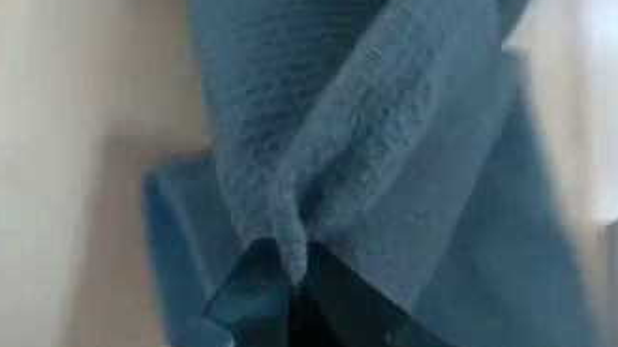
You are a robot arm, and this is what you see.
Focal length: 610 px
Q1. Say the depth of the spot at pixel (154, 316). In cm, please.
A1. 19.0

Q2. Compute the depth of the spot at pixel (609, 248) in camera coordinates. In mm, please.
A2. 298

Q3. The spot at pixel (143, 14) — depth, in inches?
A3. 8.5

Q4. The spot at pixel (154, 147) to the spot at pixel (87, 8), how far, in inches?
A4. 2.2

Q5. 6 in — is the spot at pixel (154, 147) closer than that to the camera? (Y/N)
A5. N

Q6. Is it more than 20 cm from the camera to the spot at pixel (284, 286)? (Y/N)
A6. N

